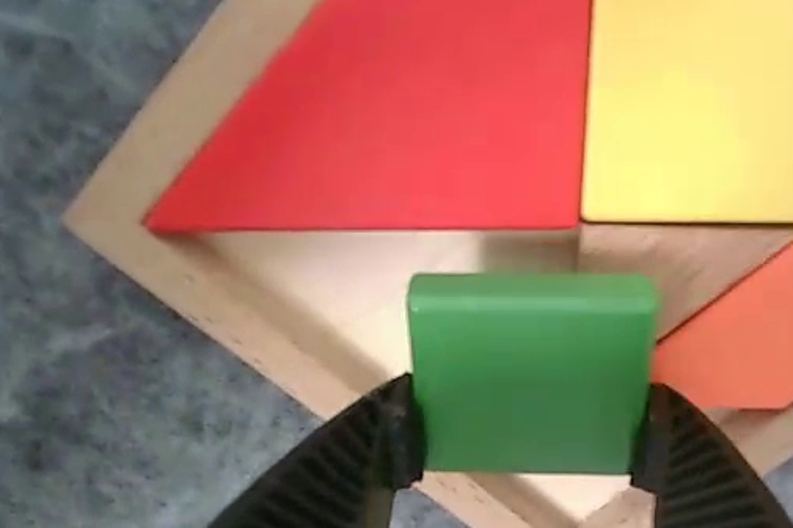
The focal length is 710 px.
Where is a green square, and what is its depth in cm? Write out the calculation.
Position in the image: (526, 368)
Opposite edges: (412, 382), (650, 382)
Span in pixels = 650 - 412 = 238 px
True span: about 3.6 cm
Depth = focal length * true span / span in pixels = 710 * 3.6 / 238 = 10.7 cm
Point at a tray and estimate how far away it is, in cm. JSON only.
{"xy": [212, 87], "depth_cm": 10.1}
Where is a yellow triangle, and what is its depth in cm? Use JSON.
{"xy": [738, 69], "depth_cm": 9.8}
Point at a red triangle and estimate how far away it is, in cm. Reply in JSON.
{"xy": [410, 87], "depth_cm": 9.9}
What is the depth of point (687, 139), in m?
0.102
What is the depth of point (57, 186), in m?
0.117
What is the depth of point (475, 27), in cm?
9.6
